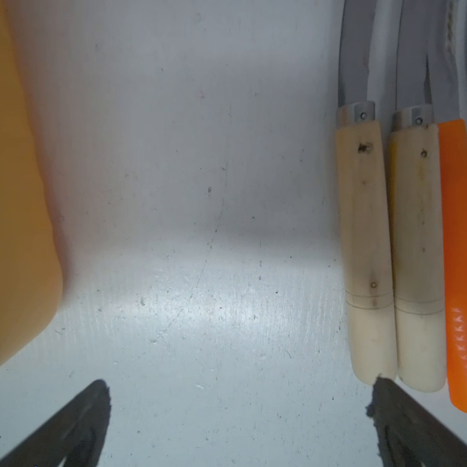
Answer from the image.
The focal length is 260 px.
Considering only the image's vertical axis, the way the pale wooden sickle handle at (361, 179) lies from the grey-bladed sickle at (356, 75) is down.
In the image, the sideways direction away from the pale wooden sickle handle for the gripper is left.
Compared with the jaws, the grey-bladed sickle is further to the right in the image.
